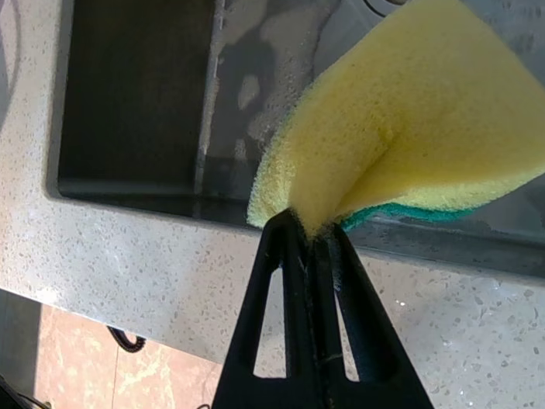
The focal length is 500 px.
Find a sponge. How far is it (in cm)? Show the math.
Position in the image: (425, 126)
Endpoints: (249, 220), (519, 62)
Size in pixels = √((519 − 249)² + (220 − 62)²) = 313 px
True size ≈ 8.2 cm
Depth = focal length × true size / size in pixels = 500 × 8.2 / 313 = 13.1 cm
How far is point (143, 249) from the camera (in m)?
0.41
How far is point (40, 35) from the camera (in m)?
0.47
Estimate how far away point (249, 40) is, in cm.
60.7
